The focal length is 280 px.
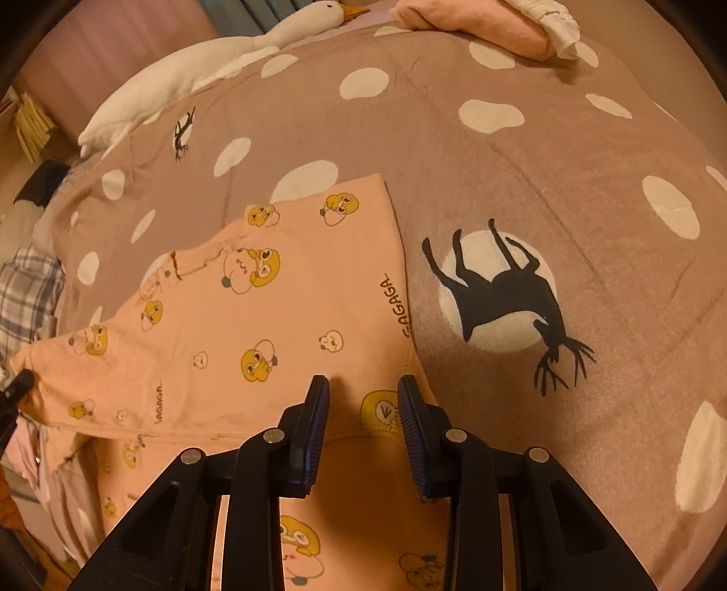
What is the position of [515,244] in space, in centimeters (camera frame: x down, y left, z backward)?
(-3.9, -8.7, -14.1)

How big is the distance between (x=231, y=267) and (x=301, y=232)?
65 mm

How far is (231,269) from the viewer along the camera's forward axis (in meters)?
0.20

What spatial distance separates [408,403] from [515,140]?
22.3 centimetres

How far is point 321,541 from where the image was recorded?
0.10m

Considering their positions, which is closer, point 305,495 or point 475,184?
point 305,495

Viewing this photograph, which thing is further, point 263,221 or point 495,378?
point 263,221

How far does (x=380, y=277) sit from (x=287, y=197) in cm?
13.1

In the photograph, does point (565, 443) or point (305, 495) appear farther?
point (565, 443)

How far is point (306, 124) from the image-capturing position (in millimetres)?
277

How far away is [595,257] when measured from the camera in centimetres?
12.1

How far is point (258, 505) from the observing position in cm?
5.1

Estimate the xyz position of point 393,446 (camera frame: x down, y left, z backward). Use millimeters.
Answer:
(60, -14, -116)

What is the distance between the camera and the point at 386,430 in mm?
120

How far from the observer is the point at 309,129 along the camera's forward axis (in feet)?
0.89

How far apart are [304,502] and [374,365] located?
7.9cm

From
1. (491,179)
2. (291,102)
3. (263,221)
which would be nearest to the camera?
(491,179)

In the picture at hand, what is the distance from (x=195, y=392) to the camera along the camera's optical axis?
6.42 inches

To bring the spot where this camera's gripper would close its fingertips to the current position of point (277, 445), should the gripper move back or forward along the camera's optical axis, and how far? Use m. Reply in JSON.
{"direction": "back", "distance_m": 0.054}

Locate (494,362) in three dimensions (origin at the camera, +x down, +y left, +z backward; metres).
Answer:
(0.023, -0.062, -0.120)

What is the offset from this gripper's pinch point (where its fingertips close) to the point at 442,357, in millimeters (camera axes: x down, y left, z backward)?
(-15, -37, 0)

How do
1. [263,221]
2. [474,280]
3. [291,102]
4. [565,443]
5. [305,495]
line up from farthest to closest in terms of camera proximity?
[291,102], [263,221], [474,280], [565,443], [305,495]

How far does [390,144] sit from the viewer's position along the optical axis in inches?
8.47

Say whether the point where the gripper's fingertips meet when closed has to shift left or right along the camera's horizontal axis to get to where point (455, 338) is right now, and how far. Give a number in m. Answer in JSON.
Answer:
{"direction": "right", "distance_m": 0.044}

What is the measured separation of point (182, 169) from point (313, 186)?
0.31 m

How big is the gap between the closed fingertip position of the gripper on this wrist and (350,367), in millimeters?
15

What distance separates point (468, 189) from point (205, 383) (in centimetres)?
22.0
